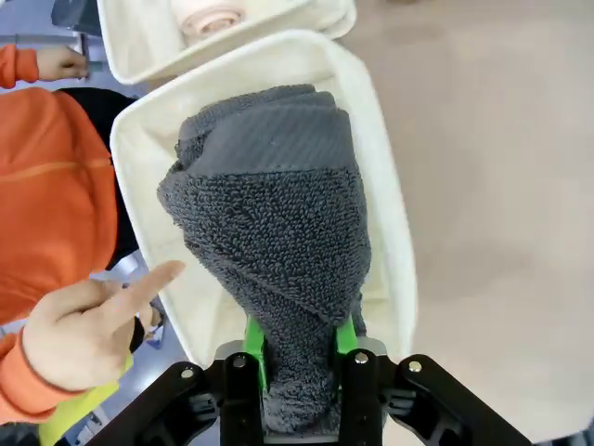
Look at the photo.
further back: the dark grey towel seen at (x=269, y=215) or point (x=209, y=340) - Point (x=209, y=340).
the dark grey towel seen at (x=269, y=215) → point (x=217, y=240) length - 1.9 cm.
camera depth of point (x=540, y=118) - 26.2 cm.
point (x=383, y=44) observed depth - 29.3 cm.
point (x=217, y=240)/point (x=207, y=95) closer to camera - Point (x=217, y=240).
